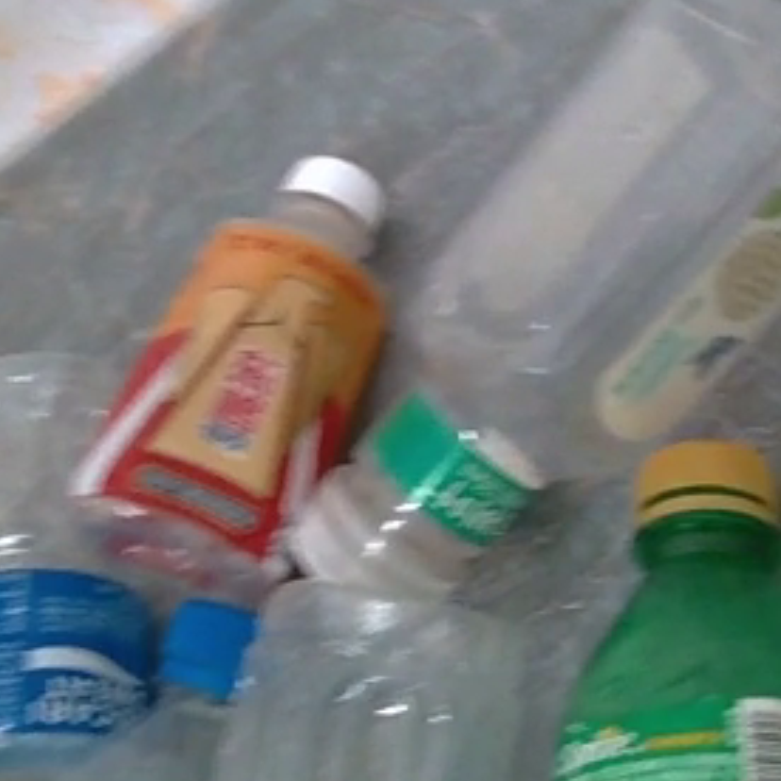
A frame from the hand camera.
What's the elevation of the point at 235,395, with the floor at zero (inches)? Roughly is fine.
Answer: 2 inches
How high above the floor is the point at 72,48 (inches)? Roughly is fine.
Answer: 0 inches
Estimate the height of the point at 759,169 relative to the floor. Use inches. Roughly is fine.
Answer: 2 inches
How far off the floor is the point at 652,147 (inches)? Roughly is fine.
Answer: 2 inches
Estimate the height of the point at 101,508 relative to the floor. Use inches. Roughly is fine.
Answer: 3 inches
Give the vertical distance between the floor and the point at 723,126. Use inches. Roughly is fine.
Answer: 2 inches
